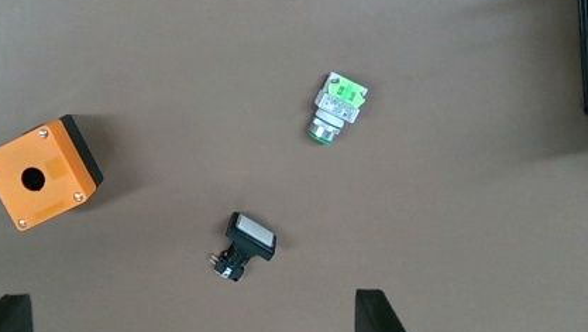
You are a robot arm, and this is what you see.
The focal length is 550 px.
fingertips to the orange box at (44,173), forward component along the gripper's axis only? 0.31 m
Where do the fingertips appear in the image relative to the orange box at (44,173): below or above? below
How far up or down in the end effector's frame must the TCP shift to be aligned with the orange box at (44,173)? 0.03 m down
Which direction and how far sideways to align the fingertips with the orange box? 0.15 m to the left
